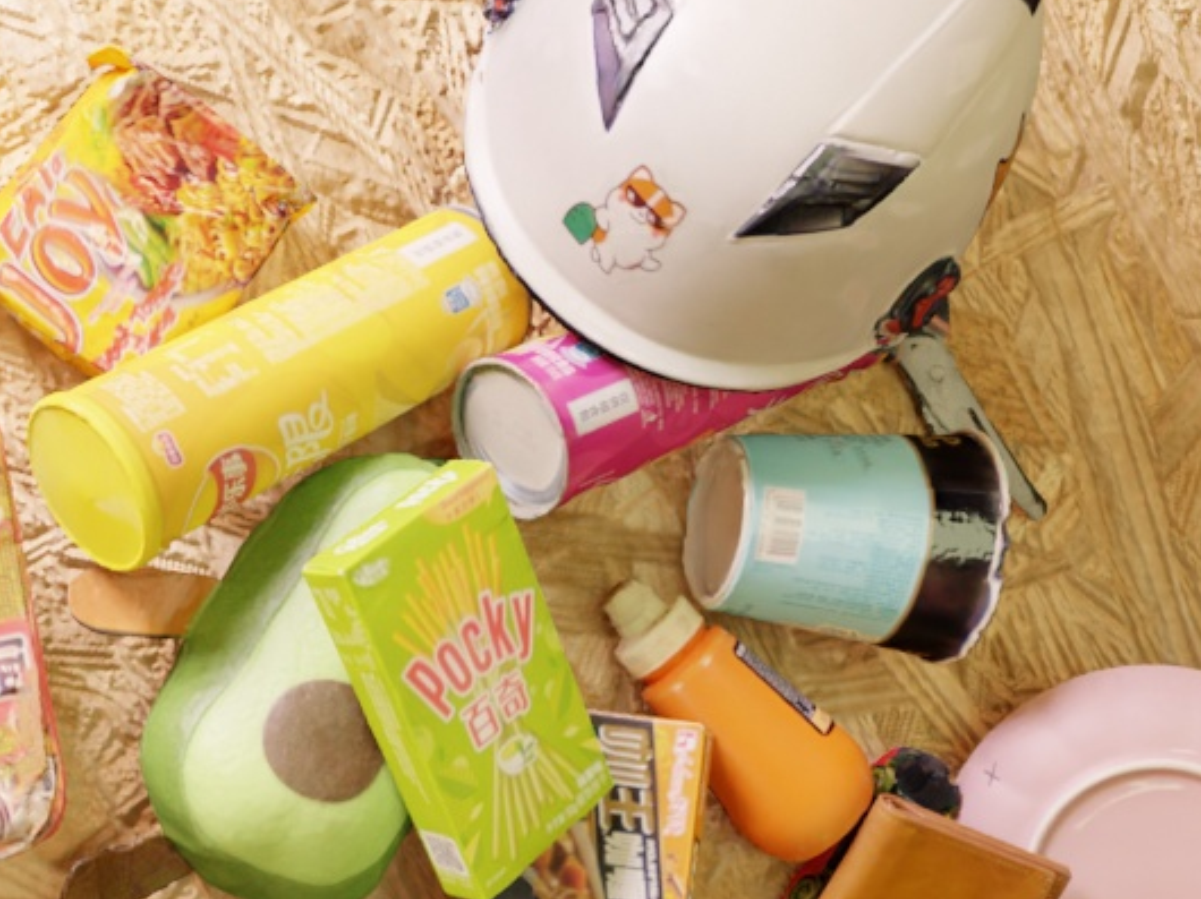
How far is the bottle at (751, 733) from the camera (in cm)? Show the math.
Opposite edges: (603, 605), (856, 826)
Real size across the line of sight ≈ 15.1 cm
Size in pixels = √((856 − 603)² + (826 − 605)²) = 336 px
Focal length ≈ 2080 px
Depth = focal length × real size / size in pixels = 2080 × 15.1 / 336 = 93.5 cm
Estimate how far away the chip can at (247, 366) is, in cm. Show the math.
Opposite edges: (49, 506), (496, 248)
Real size across the line of sight ≈ 20.5 cm
Size in pixels = √((496 − 49)² + (506 − 248)²) = 516 px
Depth = focal length × real size / size in pixels = 2080 × 20.5 / 516 = 82.6 cm
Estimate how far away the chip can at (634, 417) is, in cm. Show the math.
Opposite edges: (516, 517), (875, 353)
Real size across the line of sight ≈ 17.0 cm
Size in pixels = √((875 − 516)² + (517 − 353)²) = 395 px
Depth = focal length × real size / size in pixels = 2080 × 17.0 / 395 = 89.5 cm
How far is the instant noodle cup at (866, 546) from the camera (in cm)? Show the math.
Opposite edges: (683, 542), (1007, 542)
Real size across the line of sight ≈ 14.6 cm
Size in pixels = 1007 − 683 = 324 px
Depth = focal length × real size / size in pixels = 2080 × 14.6 / 324 = 93.7 cm
